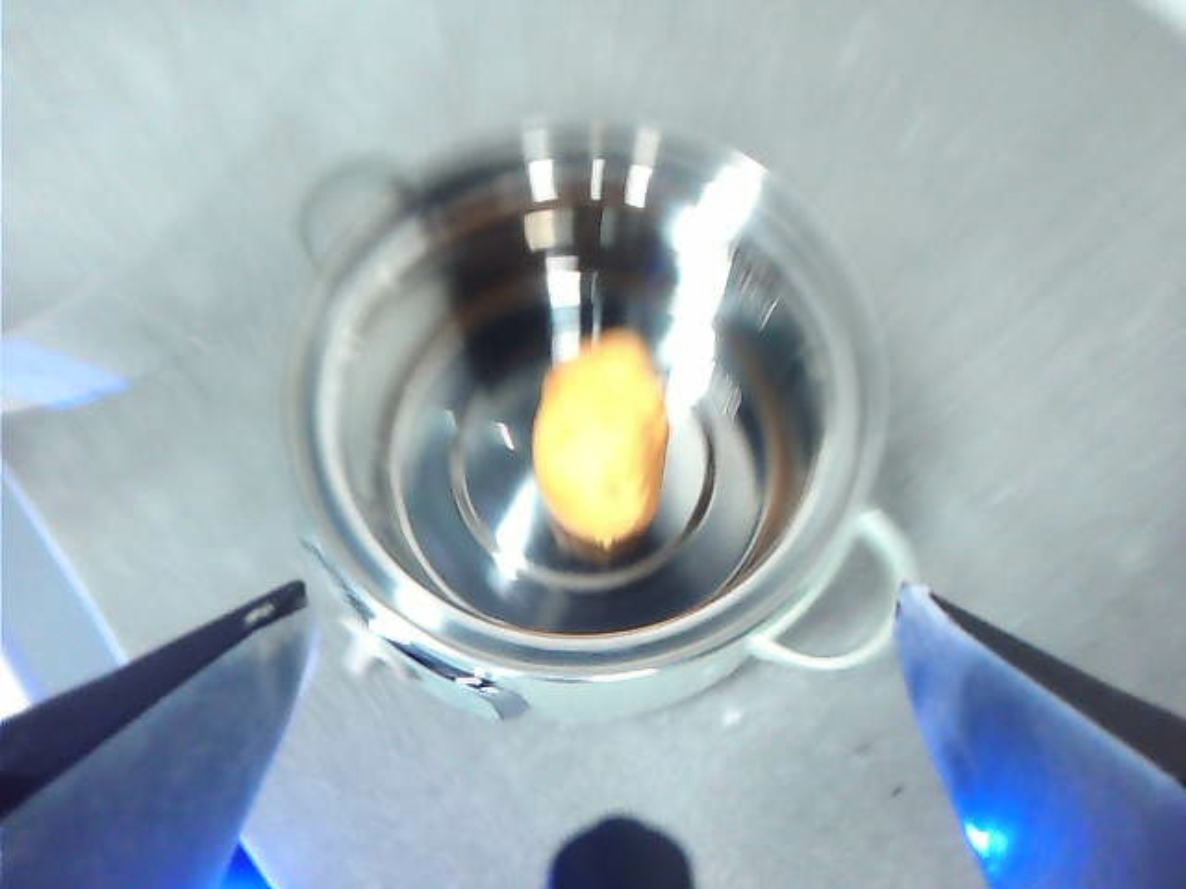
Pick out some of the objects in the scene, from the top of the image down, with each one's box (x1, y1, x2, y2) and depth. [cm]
- stainless steel pot: [293, 126, 914, 719], 39.3 cm
- orange food piece: [532, 328, 669, 550], 35.8 cm

